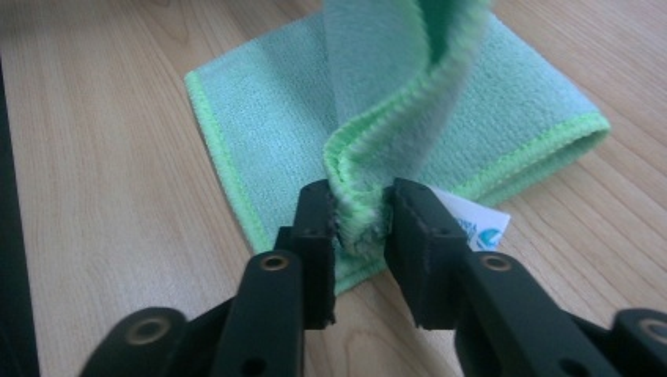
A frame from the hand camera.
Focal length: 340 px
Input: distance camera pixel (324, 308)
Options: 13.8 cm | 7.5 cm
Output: 7.5 cm
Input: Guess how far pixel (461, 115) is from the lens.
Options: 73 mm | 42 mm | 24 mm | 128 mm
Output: 128 mm
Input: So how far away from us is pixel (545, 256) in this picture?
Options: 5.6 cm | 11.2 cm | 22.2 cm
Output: 11.2 cm
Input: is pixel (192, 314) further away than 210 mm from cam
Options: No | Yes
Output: No
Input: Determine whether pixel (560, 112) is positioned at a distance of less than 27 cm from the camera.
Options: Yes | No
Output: Yes
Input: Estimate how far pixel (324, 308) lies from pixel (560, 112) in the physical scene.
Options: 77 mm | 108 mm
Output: 108 mm
